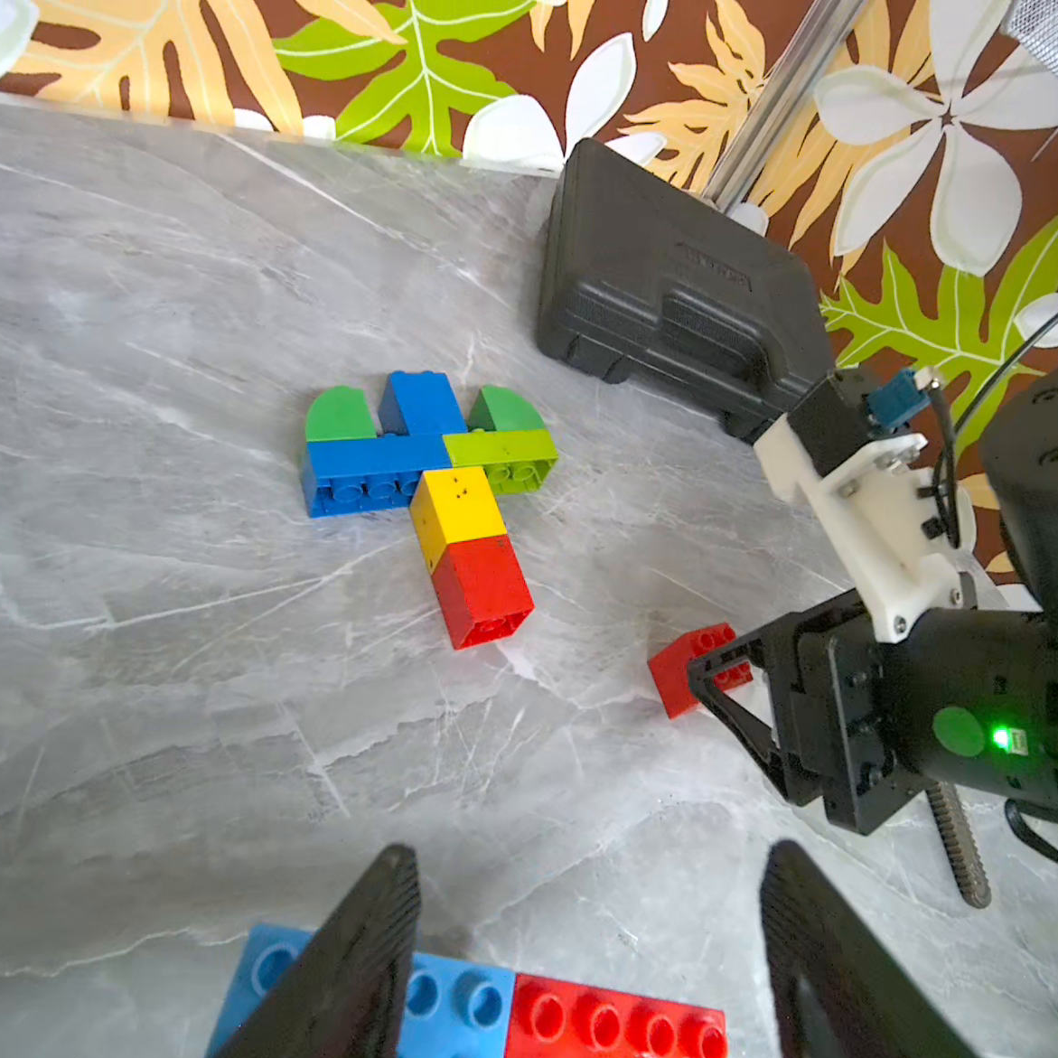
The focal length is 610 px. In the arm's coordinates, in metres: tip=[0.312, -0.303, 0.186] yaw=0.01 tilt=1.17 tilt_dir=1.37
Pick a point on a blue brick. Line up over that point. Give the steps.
Blue brick: pixel (451, 1004)
Going straight down, the gripper lands at: (378, 965)
Gap right in the image ≈ 0.001 m
Gap up in the image ≈ -0.013 m
Image right, in the arm's axes = (cos(yaw), sin(yaw)) = (cos(0.01), sin(0.01)) = (1.000, 0.010)
Image up, in the arm's axes = (-sin(yaw), cos(yaw)) = (-0.010, 1.000)
Move = gap right × image right + gap up × image up = 0.001 × (1.000, 0.010) + (-0.013) × (-0.010, 1.000) = (0.001, -0.013) m
Goal = tip + move = (0.312, -0.303) + (0.001, -0.013) = (0.313, -0.316) m
Distance to move = √(0.001² + (-0.013)²) = 0.013 m
Lined up already (within 0.02 m)? 0.013 < 0.02, so yes
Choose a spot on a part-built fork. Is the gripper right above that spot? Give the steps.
Part-built fork: pixel (426, 471)
Going straight down, the gripper lands at: (378, 965)
Gap right in the image ≈ -0.022 m, ignoring height (the point only appears right of the landing spot because of the viewpoint)
Gap up in the image ≈ 0.184 m
Image right, in the arm's axes = (cos(yaw), sin(yaw)) = (cos(0.01), sin(0.01)) = (1.000, 0.010)
Image up, in the arm's axes = (-sin(yaw), cos(yaw)) = (-0.010, 1.000)
Move = gap right × image right + gap up × image up = -0.022 × (1.000, 0.010) + 0.184 × (-0.010, 1.000) = (-0.024, 0.184) m
Goal = tip + move = (0.312, -0.303) + (-0.024, 0.184) = (0.288, -0.119) m
Distance to move = √((-0.024)² + 0.184²) = 0.186 m
Lined up (within 0.02 m)? 0.186 ≥ 0.02, so no
